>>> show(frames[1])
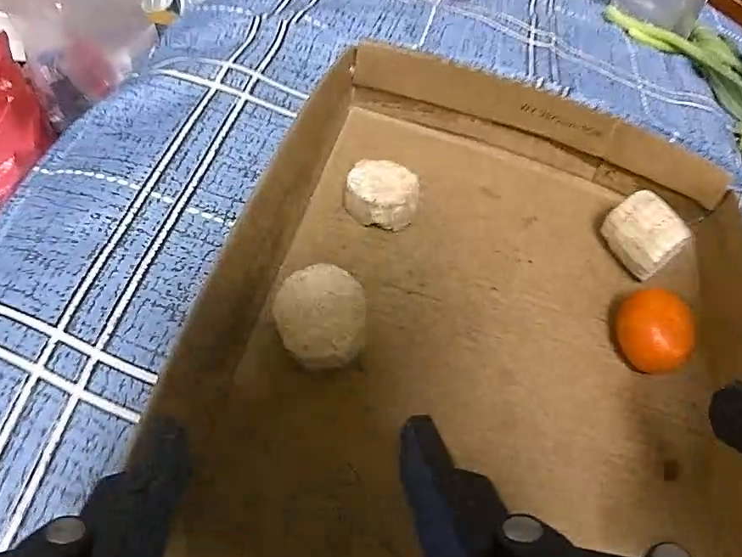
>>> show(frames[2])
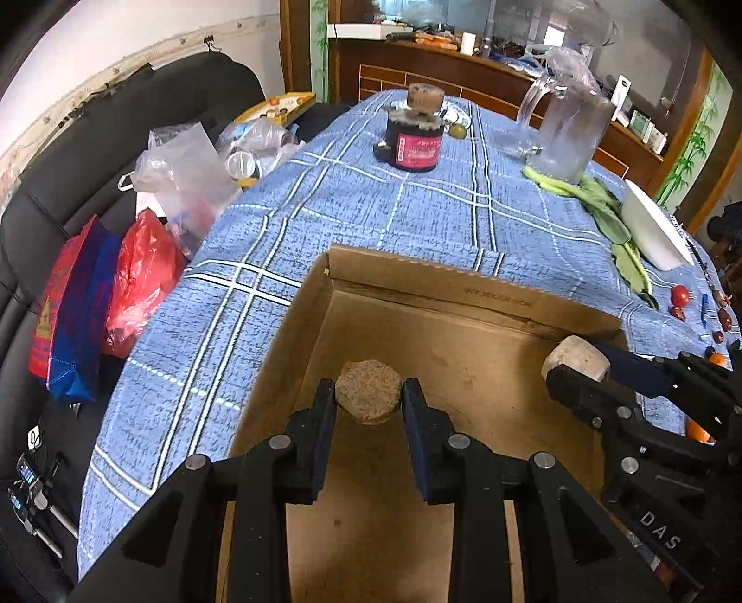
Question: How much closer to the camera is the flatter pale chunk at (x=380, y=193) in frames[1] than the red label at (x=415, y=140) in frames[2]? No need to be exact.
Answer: 40 mm

